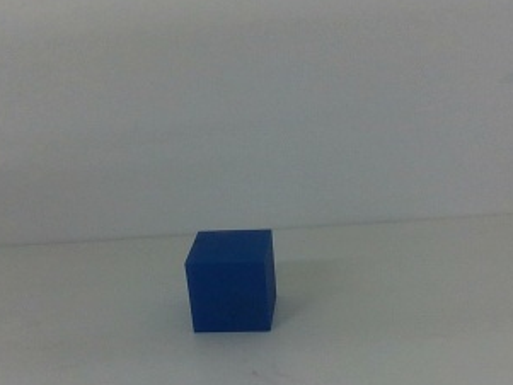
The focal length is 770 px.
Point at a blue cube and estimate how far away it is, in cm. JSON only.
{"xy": [229, 280], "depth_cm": 47.4}
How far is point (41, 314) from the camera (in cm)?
54.3
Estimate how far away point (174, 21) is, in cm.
58.3
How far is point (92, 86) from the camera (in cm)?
60.7
